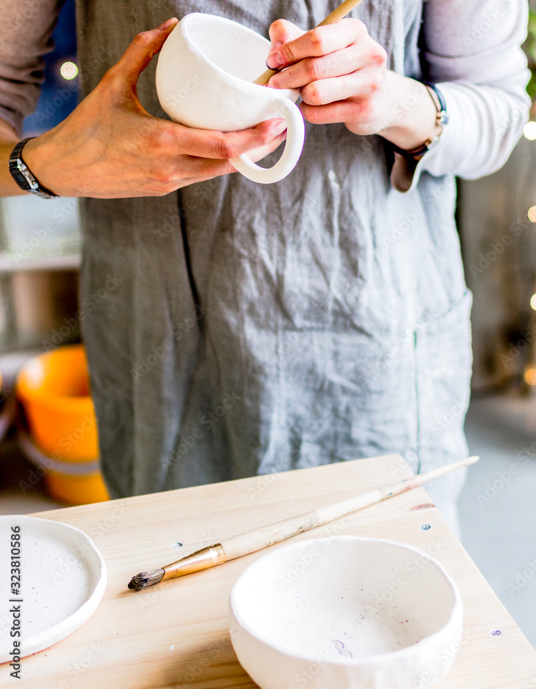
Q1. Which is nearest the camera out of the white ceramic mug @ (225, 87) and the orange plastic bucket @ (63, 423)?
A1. I'd say the white ceramic mug.

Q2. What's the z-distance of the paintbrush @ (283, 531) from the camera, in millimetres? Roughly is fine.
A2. About 597 mm from the camera.

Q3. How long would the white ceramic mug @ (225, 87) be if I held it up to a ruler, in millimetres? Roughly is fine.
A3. Roughly 115 mm at its longest.

